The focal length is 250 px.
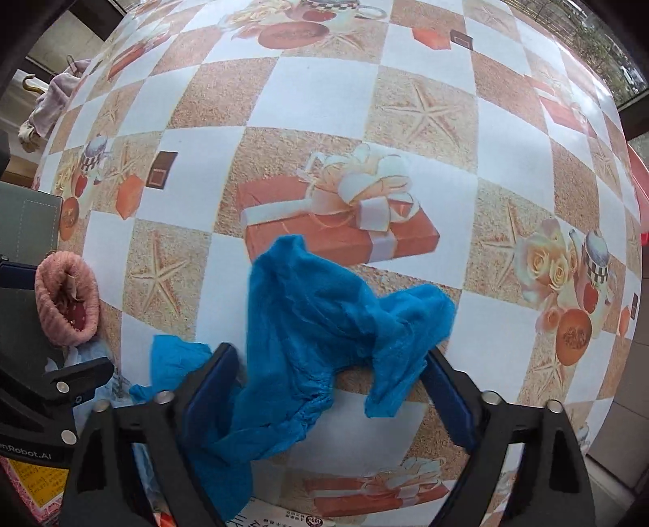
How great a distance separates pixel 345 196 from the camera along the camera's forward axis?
0.116 meters

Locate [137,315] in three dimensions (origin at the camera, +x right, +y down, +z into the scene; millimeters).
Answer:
(-120, 24, 124)

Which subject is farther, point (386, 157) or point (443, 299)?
point (386, 157)

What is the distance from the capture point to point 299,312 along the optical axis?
0.089 meters

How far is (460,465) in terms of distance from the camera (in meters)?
0.113

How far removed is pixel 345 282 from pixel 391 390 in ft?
0.144

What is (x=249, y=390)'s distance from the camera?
0.085 meters

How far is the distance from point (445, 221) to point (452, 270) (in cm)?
2.5

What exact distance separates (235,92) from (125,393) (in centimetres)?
21.8

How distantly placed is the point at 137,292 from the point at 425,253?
0.549 feet

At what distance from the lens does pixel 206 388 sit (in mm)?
78

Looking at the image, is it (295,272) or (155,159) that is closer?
(295,272)

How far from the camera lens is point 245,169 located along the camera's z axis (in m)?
0.118

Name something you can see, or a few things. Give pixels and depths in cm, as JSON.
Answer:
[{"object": "blue cloth", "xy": [325, 324], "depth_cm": 8.9}]

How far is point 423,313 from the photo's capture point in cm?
8.2

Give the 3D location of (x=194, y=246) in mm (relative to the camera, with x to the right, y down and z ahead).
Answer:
(-71, -16, 121)

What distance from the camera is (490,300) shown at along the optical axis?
112 millimetres
